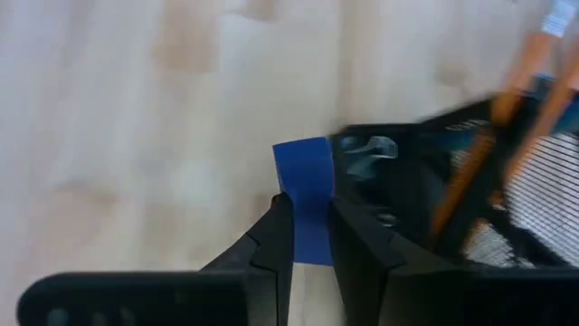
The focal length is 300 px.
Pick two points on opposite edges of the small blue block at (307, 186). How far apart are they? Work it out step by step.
Real size ≈ 4.7 cm
Endpoints: (300, 140), (321, 264)
Apparent size = sqrt((321 - 300)^2 + (264 - 140)^2) = 126 px
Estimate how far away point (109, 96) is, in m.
0.199
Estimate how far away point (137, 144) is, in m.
0.199
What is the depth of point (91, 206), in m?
0.189
